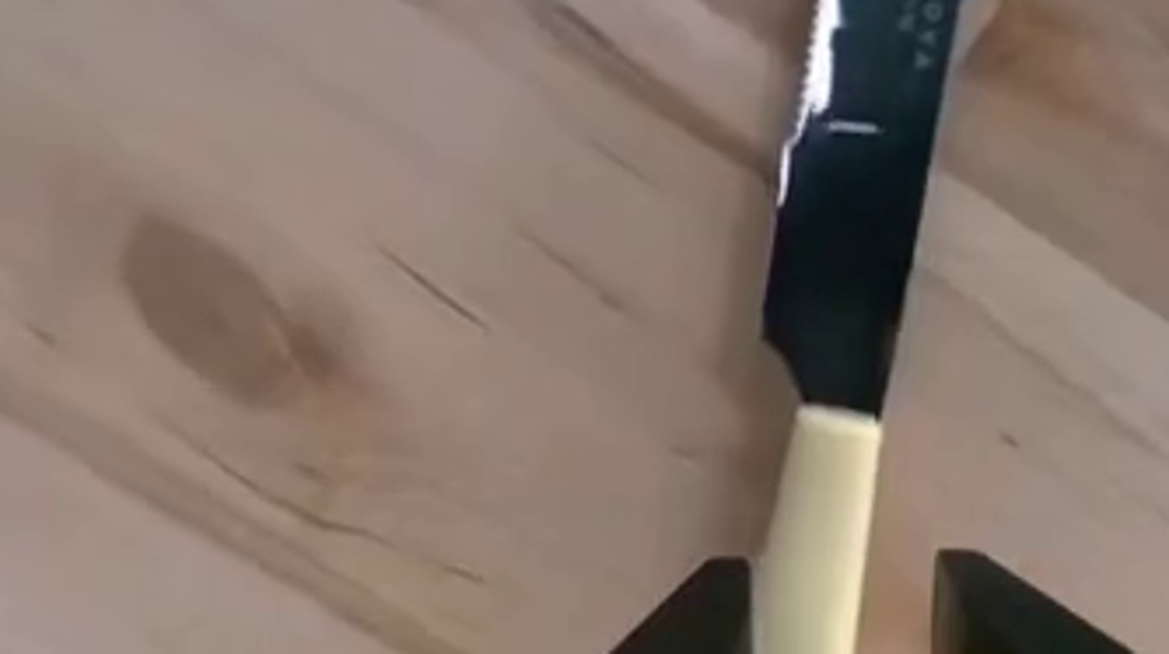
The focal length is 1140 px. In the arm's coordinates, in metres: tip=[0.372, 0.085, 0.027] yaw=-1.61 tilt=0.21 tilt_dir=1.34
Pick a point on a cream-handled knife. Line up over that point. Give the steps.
Cream-handled knife: at (820, 578)
Going straight down, the gripper lands at: (863, 505)
Offset right in the picture ≈ -0.005 m
Offset up in the picture ≈ -0.009 m
Picture right, in the arm's axes = (cos(yaw), sin(yaw)) = (cos(-1.61), sin(-1.61)) = (-0.039, -0.999)
Picture up, in the arm's axes = (-sin(yaw), cos(yaw)) = (0.999, -0.039)
Move = offset right × picture right + offset up × picture up = -0.005 × (-0.039, -0.999) + (-0.009) × (0.999, -0.039) = (-0.009, 0.005) m
Target = tip + move = (0.372, 0.085) + (-0.009, 0.005) = (0.363, 0.090) m
Distance to move = √((-0.009)² + 0.005²) = 0.010 m
Lined up before the move (within 0.02 m)? 0.010 < 0.02, so yes
